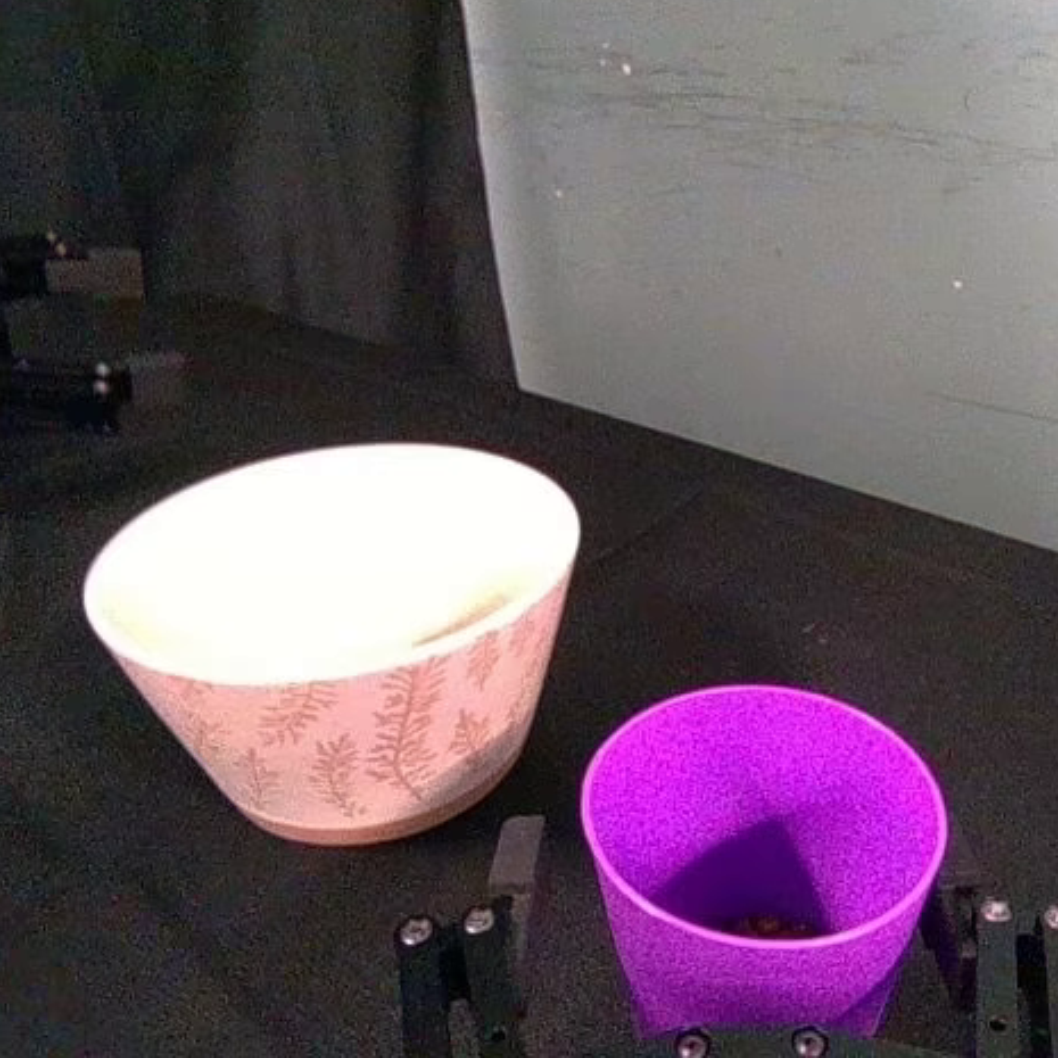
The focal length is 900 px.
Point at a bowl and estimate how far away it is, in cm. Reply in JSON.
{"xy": [331, 615], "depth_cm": 31.7}
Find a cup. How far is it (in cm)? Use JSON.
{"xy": [745, 808], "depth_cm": 16.3}
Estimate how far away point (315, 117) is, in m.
0.833
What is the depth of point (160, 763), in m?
0.291
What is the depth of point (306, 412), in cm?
55.9
